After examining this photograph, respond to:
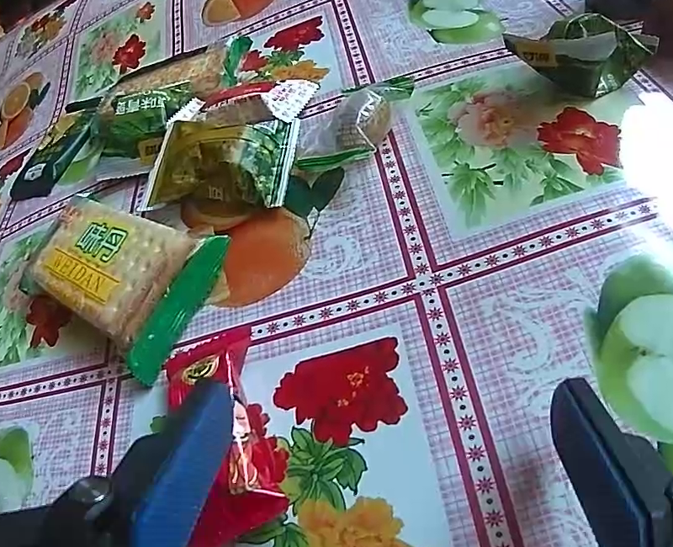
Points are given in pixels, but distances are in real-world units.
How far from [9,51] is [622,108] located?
0.610 meters

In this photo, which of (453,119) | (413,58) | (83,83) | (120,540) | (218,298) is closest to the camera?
(120,540)

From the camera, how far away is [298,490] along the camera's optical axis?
5.42 inches

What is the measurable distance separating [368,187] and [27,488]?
0.184 meters

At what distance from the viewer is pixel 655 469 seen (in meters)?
0.073

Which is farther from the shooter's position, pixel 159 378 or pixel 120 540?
pixel 159 378

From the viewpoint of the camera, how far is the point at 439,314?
0.158 metres

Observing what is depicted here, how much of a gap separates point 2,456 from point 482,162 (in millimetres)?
232

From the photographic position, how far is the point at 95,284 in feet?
0.624

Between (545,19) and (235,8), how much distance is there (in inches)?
8.76

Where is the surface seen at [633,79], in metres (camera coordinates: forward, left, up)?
(0.194, -0.132, 0.087)

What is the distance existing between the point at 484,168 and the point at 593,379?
0.307 ft

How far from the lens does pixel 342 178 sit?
0.211 meters

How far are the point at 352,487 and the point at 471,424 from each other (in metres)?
0.037

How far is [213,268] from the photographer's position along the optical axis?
0.634ft

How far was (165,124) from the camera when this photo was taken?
0.807ft

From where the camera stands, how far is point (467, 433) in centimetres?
13.2

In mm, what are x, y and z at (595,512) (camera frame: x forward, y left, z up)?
(81, -47, -46)

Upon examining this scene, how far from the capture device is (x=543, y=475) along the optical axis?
0.386 feet

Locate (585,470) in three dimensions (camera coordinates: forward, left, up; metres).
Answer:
(0.088, -0.048, -0.040)

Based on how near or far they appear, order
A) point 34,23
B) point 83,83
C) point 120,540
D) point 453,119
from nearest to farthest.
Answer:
1. point 120,540
2. point 453,119
3. point 83,83
4. point 34,23

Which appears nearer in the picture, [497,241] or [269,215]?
[497,241]

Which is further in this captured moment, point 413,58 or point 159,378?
point 413,58
